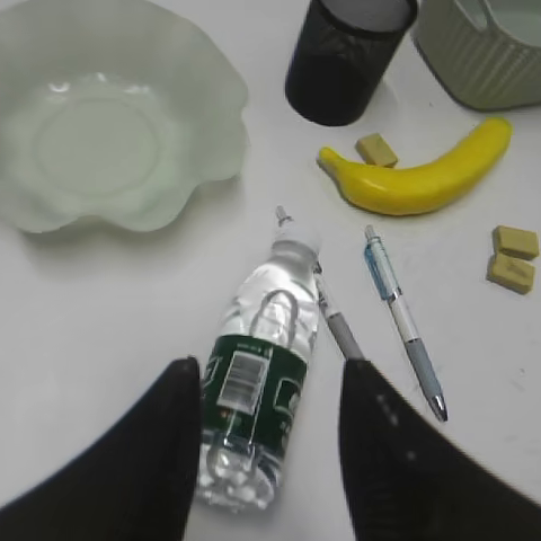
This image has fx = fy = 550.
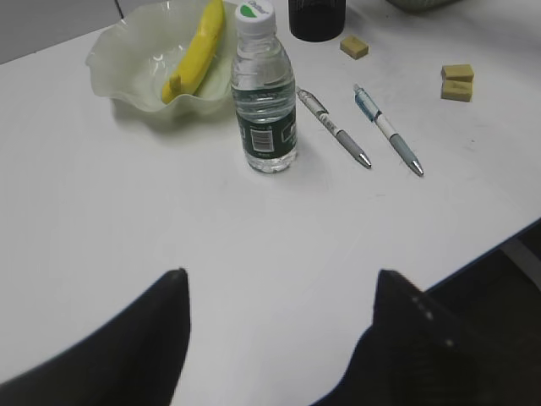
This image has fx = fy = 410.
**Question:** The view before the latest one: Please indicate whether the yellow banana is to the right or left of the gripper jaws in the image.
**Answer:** right

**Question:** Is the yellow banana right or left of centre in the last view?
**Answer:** left

